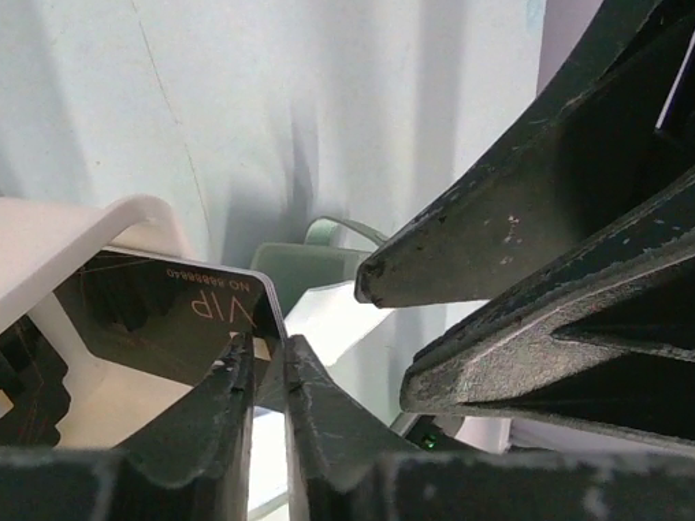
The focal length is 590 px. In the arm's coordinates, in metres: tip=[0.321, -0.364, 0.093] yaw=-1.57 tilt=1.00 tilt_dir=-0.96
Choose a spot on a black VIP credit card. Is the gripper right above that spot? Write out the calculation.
Black VIP credit card: at (159, 308)
Going straight down, the gripper lands at: (267, 346)
Offset right in the image ≈ -0.008 m
Offset up in the image ≈ 0.005 m
Image right, in the arm's axes = (cos(yaw), sin(yaw)) = (cos(-1.57), sin(-1.57)) = (0.001, -1.000)
Image up, in the arm's axes = (-sin(yaw), cos(yaw)) = (1.000, 0.001)
Move = offset right × image right + offset up × image up = -0.008 × (0.001, -1.000) + 0.005 × (1.000, 0.001) = (0.005, 0.008) m
New position = tip + move = (0.321, -0.364) + (0.005, 0.008) = (0.326, -0.356) m
Distance to move = √(0.005² + 0.008²) = 0.009 m
Lined up (within 0.02 m)? 0.009 < 0.02, so yes
